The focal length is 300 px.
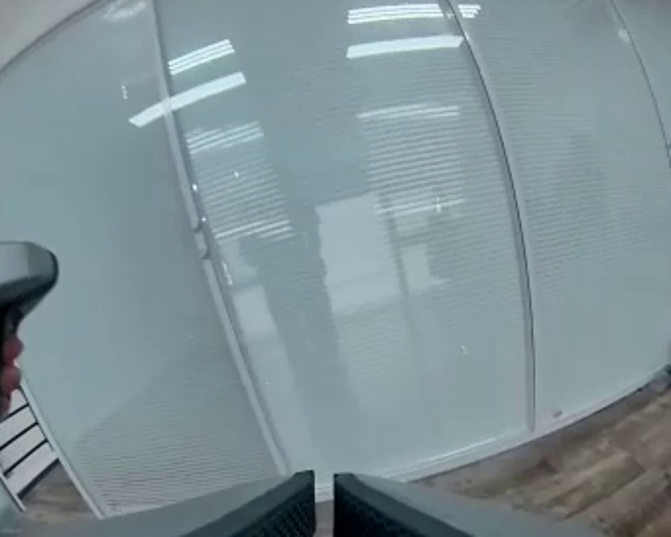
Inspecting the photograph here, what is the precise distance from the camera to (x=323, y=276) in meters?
0.95

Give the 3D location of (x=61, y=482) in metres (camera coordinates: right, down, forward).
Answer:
(-1.802, 1.312, 1.152)

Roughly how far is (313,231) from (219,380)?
1.986 ft

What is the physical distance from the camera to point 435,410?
3.306 ft

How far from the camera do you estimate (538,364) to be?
3.327 ft

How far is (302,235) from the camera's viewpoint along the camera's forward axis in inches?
37.07

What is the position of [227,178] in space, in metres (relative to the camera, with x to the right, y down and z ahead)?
(-0.339, -0.297, 0.916)

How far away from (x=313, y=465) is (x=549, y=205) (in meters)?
1.33

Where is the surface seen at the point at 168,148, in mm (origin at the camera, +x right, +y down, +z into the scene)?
(-540, -415, 893)

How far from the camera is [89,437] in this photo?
89.3 centimetres

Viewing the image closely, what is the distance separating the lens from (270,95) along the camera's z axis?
3.006ft

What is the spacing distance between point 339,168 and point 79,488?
1.85 metres

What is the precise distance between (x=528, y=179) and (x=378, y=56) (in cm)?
66.0

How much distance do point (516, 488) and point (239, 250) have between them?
1288 millimetres

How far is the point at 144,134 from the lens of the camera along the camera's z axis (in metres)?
0.88

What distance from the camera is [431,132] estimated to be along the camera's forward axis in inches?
37.56

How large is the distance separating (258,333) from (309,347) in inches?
7.01

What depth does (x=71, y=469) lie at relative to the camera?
2.910 feet
